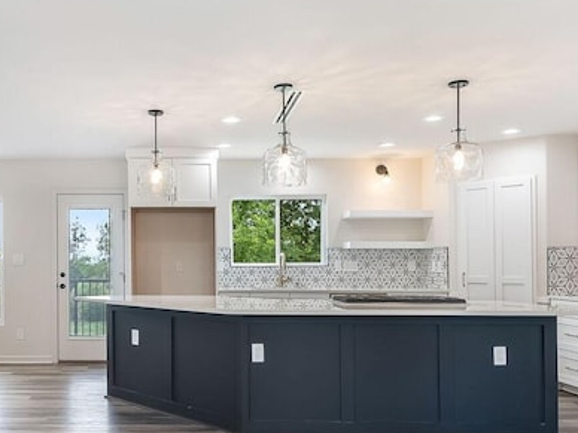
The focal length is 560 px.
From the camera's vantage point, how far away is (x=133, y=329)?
15.3 ft

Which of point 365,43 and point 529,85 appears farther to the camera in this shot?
point 529,85

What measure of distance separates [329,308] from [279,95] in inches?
64.9

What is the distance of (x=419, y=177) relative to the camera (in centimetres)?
707

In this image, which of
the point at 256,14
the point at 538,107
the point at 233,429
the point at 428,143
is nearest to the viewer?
the point at 256,14

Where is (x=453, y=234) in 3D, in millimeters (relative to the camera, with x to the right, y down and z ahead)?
(1781, 216, 6483)

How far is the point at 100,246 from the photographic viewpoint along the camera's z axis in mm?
6669

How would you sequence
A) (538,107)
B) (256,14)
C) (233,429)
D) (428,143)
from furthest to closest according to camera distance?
(428,143)
(538,107)
(233,429)
(256,14)

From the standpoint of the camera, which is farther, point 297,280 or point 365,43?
point 297,280

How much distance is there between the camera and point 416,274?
269 inches

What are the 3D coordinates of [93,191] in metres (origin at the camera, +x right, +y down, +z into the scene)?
(-2.37, -0.31, 6.64)

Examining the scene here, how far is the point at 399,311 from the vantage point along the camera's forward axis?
3879 mm

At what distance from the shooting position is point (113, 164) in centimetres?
674

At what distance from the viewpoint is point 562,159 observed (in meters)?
5.99

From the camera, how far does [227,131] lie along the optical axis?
550cm

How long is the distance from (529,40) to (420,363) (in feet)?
6.80

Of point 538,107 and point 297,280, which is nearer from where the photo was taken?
point 538,107

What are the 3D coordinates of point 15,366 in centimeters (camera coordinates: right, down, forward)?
(-318, 175, 612)

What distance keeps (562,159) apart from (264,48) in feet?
12.6

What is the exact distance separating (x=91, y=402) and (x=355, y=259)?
3.54 metres

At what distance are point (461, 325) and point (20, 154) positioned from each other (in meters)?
5.09

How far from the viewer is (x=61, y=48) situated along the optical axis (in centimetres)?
326

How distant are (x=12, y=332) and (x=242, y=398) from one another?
13.1 feet
